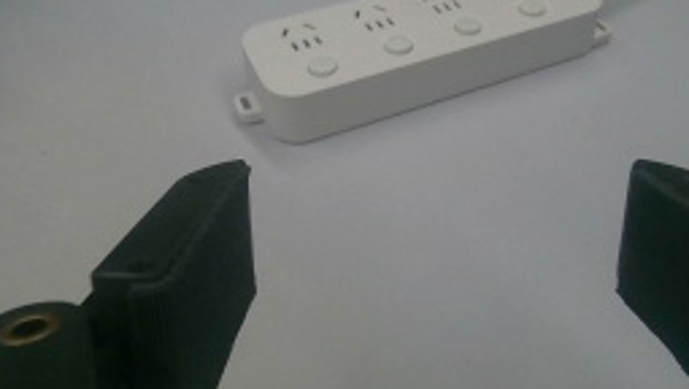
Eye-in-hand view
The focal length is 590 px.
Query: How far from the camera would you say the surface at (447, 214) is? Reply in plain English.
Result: The depth is 26.8 centimetres.
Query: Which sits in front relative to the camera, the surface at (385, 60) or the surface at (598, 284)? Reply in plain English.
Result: Looks like the surface at (598, 284).
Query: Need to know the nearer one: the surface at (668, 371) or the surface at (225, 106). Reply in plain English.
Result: The surface at (668, 371) is in front.
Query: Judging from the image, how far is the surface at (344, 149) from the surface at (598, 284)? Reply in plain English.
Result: Roughly 13.3 centimetres.
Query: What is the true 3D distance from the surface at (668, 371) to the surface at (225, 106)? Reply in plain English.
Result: They're about 24.1 centimetres apart.
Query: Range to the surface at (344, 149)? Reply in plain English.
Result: I'd estimate 29.6 centimetres.
